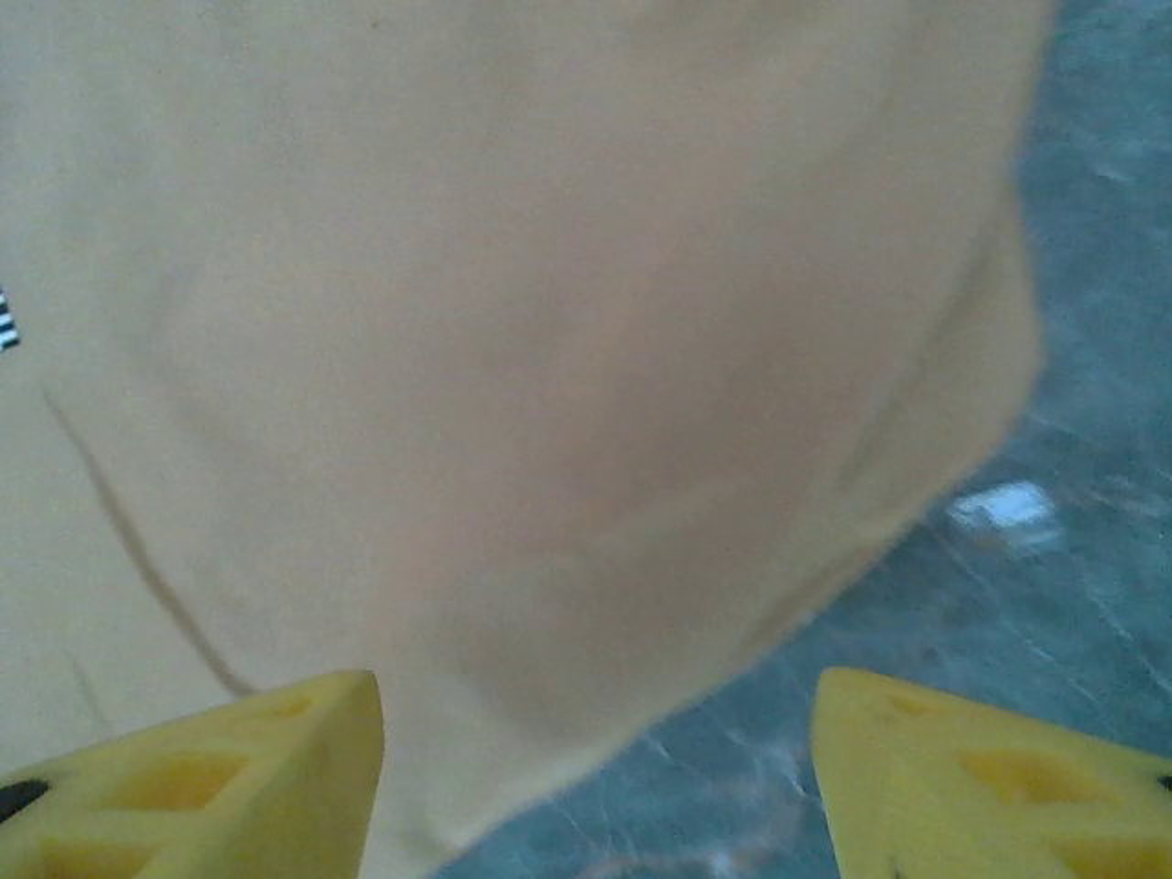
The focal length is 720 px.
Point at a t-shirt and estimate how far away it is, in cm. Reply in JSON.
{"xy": [550, 330], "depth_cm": 12.1}
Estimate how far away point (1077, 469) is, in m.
0.109
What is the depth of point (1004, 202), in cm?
10.2
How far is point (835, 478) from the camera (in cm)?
11.7
